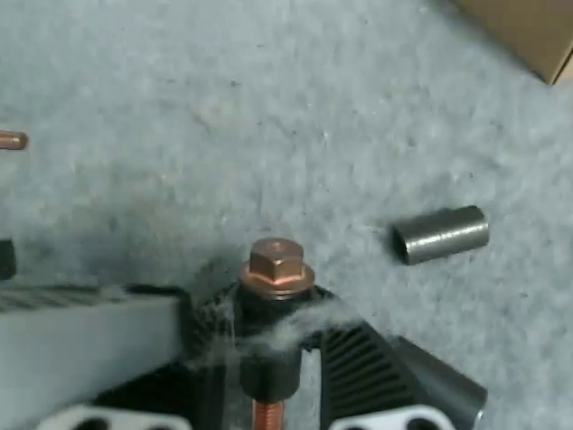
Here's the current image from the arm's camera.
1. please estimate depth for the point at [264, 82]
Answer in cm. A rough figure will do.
About 25 cm from the camera.
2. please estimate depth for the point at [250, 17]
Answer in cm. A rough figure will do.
About 28 cm from the camera.
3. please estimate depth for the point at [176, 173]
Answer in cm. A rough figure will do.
About 22 cm from the camera.
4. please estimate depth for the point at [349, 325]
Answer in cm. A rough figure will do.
About 10 cm from the camera.
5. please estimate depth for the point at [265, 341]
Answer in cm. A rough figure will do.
About 10 cm from the camera.
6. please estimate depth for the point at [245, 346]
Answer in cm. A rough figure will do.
About 11 cm from the camera.
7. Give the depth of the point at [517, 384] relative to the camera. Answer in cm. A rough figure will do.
Somewhere near 15 cm.
